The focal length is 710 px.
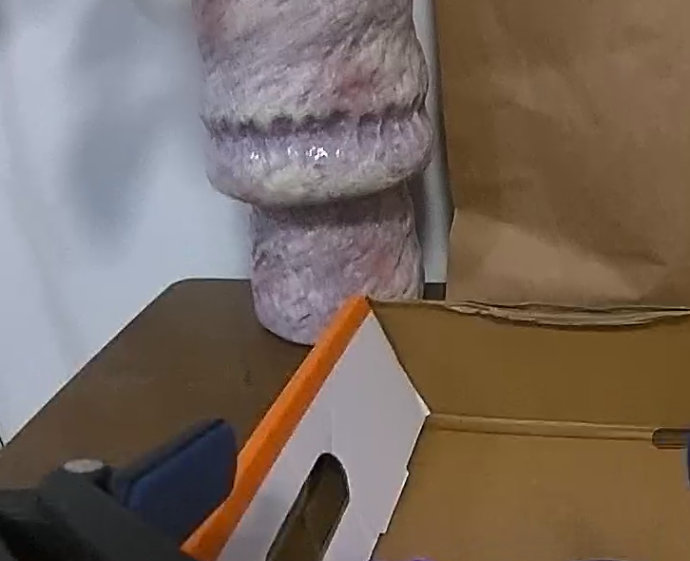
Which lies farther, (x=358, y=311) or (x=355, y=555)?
(x=358, y=311)

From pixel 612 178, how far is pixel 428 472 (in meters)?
0.190

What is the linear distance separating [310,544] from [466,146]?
26.0cm

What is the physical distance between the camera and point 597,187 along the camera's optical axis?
0.374 m

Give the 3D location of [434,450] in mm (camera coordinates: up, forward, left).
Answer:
(-78, 319, -40)

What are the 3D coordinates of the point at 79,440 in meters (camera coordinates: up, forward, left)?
(-0.088, 0.365, 0.148)

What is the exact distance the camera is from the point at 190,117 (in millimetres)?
519

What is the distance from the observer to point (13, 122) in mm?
579

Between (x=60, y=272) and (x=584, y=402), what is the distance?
0.502 m

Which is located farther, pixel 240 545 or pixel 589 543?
pixel 589 543

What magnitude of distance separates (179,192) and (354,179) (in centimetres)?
23.2

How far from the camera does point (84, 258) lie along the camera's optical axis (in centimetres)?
61.4

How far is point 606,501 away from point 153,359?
285 mm

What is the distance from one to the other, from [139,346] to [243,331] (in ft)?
0.236

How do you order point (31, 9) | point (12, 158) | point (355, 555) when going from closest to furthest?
1. point (355, 555)
2. point (31, 9)
3. point (12, 158)

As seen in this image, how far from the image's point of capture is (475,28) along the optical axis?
1.264ft

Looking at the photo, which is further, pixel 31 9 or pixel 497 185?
pixel 31 9

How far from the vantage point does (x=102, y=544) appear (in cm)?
7.9

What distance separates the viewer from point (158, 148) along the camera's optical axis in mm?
540

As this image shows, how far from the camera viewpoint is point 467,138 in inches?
16.16

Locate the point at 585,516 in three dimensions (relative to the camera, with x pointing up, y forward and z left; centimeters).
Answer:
(-9.8, 26.7, -9.6)

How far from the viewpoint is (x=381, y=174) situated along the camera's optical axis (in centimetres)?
36.9

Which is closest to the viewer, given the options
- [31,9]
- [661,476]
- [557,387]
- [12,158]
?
[661,476]
